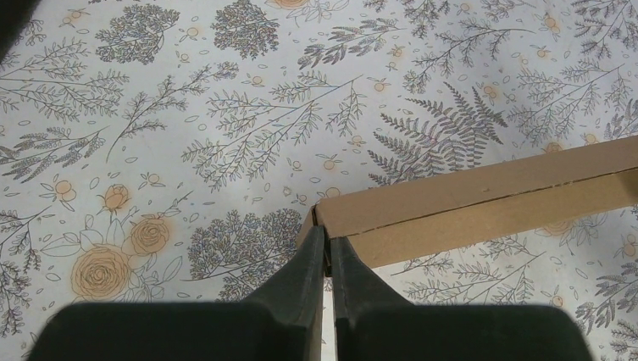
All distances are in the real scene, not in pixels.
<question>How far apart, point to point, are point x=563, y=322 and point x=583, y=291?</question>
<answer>My estimate is 13 inches.</answer>
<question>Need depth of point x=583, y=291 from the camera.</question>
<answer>The depth is 11 inches.</answer>
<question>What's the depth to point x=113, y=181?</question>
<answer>Roughly 11 inches from the viewpoint.</answer>
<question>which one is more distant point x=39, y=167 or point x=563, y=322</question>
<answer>Point x=39, y=167 lies farther out.</answer>
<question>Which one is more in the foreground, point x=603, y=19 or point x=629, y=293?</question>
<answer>Point x=629, y=293 is nearer.</answer>
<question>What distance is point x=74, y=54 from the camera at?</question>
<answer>Roughly 12 inches.</answer>
